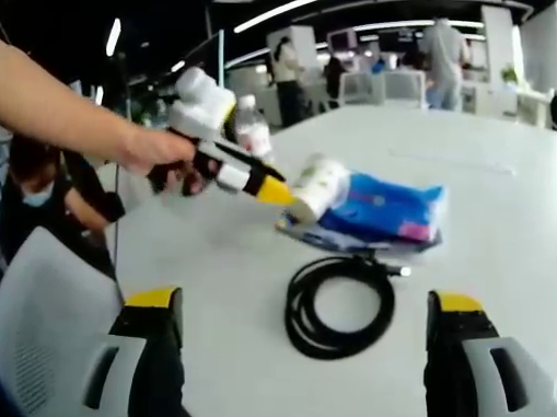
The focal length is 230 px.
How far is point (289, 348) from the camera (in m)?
0.169
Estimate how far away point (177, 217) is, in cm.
40.6
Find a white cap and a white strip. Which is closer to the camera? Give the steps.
White cap: at (247, 101), depth ≈ 41.0 cm
White strip: at (230, 175), depth ≈ 25.8 cm
Comparison: 25.8 < 41.0
Answer: white strip
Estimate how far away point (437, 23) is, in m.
1.760
